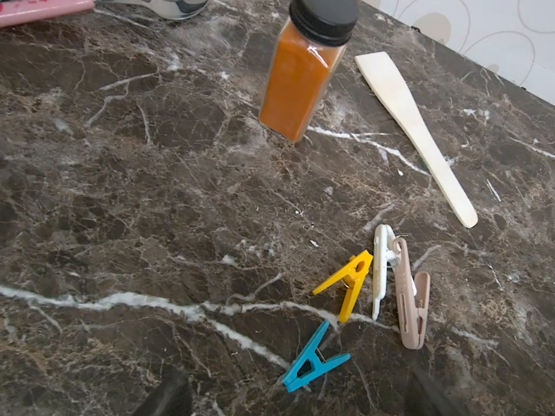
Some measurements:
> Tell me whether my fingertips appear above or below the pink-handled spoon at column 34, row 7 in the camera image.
In the camera image, the fingertips are below the pink-handled spoon at column 34, row 7.
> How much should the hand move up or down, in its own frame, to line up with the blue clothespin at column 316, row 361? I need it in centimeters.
Move the gripper 8.3 cm down.
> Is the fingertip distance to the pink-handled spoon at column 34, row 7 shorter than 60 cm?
Yep
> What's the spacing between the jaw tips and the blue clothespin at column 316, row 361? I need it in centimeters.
11.3 cm from the fingertips.
